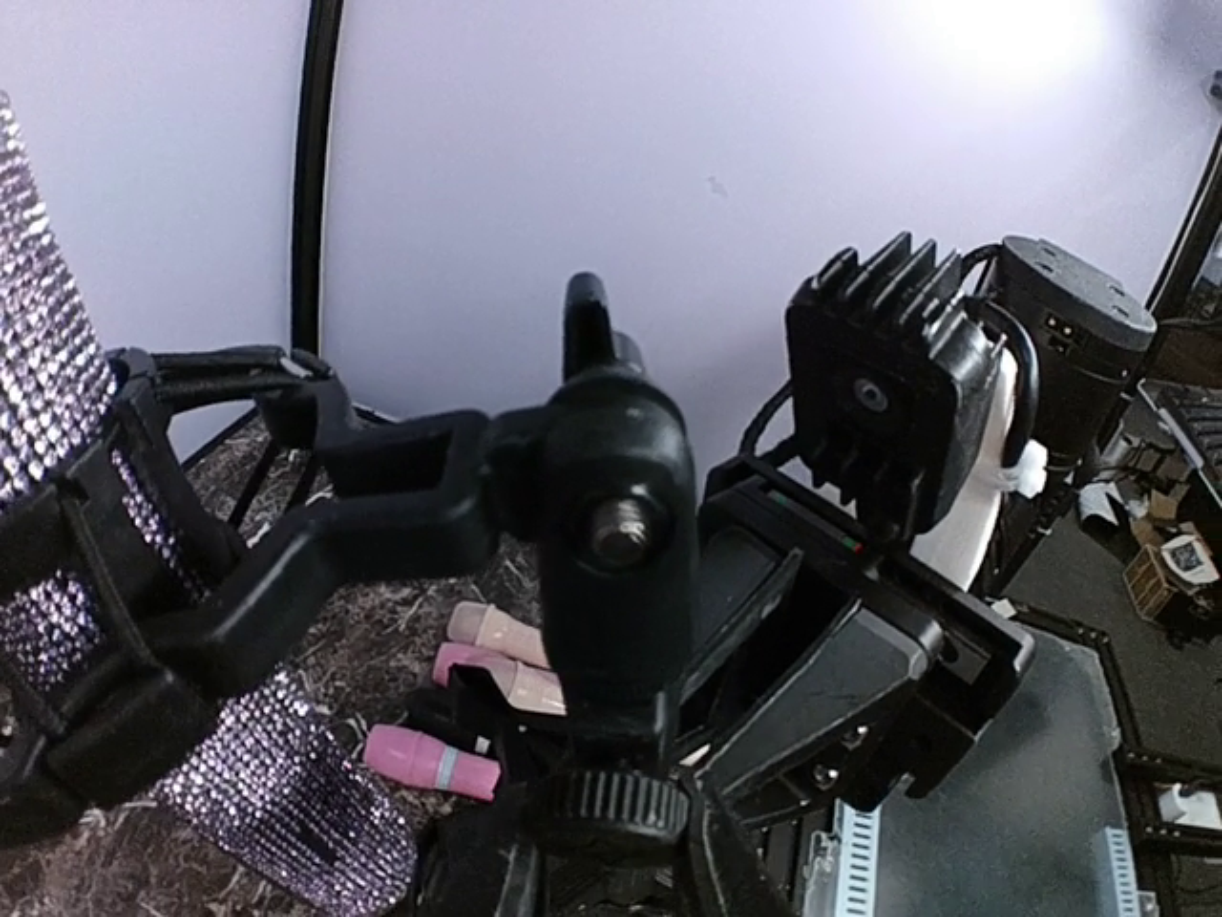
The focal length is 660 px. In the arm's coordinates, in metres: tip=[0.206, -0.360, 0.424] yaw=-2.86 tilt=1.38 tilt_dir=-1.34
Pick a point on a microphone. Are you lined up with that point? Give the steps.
Microphone: at (270, 788)
Going straight down, the gripper lands at: (611, 808)
Gap right in the image ~ -0.056 m
Gap up in the image ~ 0.000 m
Image right, in the arm's axes = (cos(yaw), sin(yaw)) = (cos(-2.86), sin(-2.86)) = (-0.961, -0.278)
Image up, in the arm's axes = (-sin(yaw), cos(yaw)) = (0.278, -0.961)
Move = gap right * image right + gap up * image up = -0.056 * (-0.961, -0.278) + 0.000 * (0.278, -0.961) = (0.054, 0.016) m
Target = tip + move = (0.206, -0.360) + (0.054, 0.016) = (0.260, -0.344) m
Length of the move = sqrt(0.054**2 + 0.016**2) = 0.056 m
Lined up (within 0.02 m)? 0.056 >= 0.02, so no
